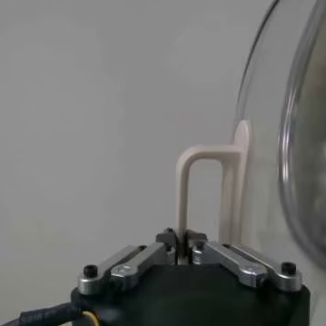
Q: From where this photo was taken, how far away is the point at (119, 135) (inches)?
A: about 21.2 inches
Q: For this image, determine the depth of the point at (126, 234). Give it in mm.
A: about 566 millimetres
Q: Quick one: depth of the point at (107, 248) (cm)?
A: about 56.9 centimetres
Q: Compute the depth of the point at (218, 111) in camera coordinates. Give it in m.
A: about 0.524 metres
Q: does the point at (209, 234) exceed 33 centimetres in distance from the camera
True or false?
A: true
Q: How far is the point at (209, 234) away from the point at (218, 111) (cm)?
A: about 22.9 centimetres
